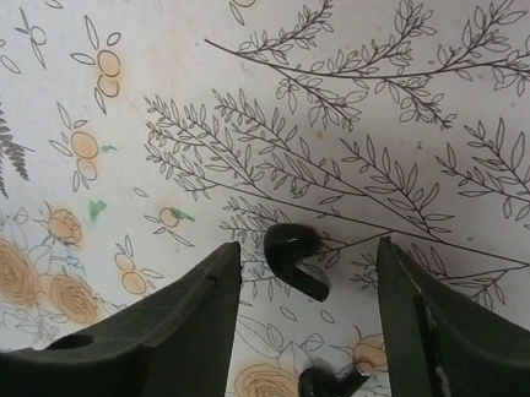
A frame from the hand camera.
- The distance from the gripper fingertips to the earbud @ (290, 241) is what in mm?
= 11
